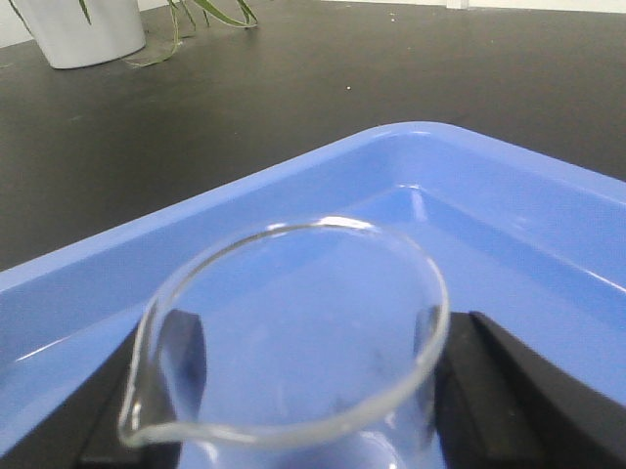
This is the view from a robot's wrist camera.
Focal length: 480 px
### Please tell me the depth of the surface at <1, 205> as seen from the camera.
30.5cm.

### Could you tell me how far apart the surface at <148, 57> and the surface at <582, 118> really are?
53.2cm.

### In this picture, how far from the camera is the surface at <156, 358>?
9.3cm.

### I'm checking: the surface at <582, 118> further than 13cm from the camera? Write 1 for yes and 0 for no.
1

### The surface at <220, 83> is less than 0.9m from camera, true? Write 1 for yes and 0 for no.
1

